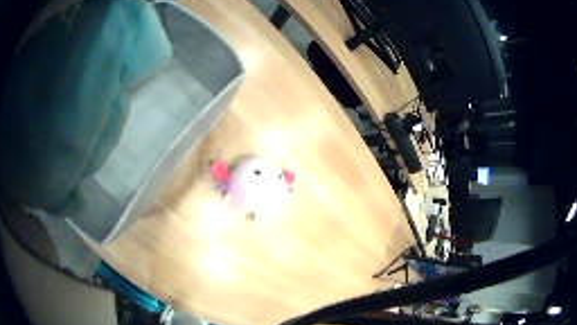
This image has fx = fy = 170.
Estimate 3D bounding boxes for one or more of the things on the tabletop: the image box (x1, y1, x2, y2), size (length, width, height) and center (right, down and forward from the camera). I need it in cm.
- pink stuffed toy: [212, 156, 295, 219]; [17.1, 11.2, 9.5]; [-7.5, 4.9, 34.5] cm

